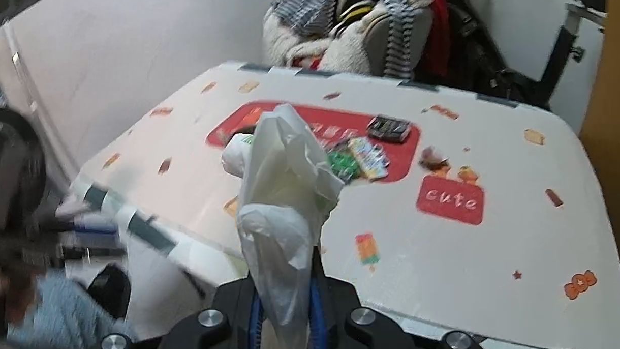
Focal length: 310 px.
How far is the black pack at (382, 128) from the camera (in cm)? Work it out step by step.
Actual span ≈ 7.0 cm
Endpoints: (367, 126), (408, 134)
Span in the image = √((408 − 367)² + (134 − 126)²) = 42 px
Distance = focal length × actual span / span in the image = 310 × 7.0 / 42 = 51.7 cm
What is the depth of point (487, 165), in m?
0.412
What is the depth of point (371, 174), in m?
0.436
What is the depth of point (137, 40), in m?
1.145
